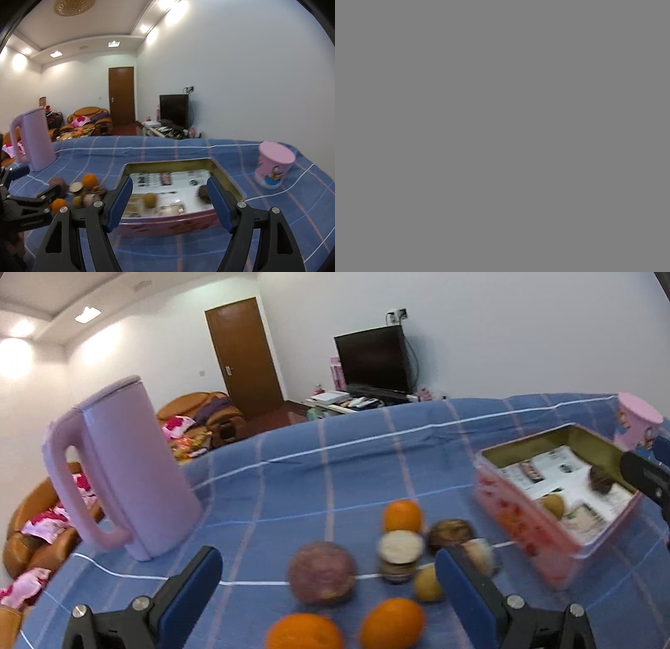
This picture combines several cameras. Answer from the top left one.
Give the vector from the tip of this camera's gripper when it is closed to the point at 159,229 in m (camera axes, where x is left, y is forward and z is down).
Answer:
(0.014, 0.016, 0.077)

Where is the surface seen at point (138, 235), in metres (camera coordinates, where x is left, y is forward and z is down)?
(0.044, 0.148, 0.133)

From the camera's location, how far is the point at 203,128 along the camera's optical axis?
1517 mm

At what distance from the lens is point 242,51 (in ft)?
2.568

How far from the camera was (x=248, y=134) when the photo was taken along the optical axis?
3.223ft

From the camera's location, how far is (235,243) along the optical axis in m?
0.041

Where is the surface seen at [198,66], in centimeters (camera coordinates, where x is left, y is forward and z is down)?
(-36.8, 135.7, -96.9)

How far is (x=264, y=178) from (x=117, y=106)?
4394mm

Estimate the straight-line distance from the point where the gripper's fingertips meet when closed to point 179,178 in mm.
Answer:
164

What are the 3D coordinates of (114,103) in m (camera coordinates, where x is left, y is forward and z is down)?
(1.803, 3.860, -1.355)

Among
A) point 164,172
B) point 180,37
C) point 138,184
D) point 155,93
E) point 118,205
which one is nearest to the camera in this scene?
point 118,205

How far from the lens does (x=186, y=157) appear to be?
32.9cm

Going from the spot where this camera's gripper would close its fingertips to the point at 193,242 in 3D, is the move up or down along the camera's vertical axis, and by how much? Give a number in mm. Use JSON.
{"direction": "down", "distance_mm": 104}

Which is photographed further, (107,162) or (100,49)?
(100,49)

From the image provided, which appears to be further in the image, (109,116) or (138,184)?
(109,116)

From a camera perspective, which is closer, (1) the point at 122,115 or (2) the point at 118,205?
(2) the point at 118,205

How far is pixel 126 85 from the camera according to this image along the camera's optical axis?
12.703 ft

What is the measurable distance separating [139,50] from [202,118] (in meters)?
3.465

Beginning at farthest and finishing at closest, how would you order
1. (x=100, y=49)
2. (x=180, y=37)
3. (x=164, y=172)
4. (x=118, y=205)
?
(x=100, y=49)
(x=180, y=37)
(x=164, y=172)
(x=118, y=205)

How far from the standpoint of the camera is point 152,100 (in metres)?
2.855

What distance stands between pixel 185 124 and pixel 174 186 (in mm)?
1382

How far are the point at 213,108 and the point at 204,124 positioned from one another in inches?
9.17

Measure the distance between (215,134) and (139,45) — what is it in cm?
386.1

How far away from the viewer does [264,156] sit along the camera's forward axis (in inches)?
8.89

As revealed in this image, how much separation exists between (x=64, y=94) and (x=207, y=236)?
15.403 ft

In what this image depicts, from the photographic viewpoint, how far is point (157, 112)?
7.772 feet

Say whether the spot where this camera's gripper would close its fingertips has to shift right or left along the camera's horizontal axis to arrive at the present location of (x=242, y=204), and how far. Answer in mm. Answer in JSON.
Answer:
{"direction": "right", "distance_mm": 47}
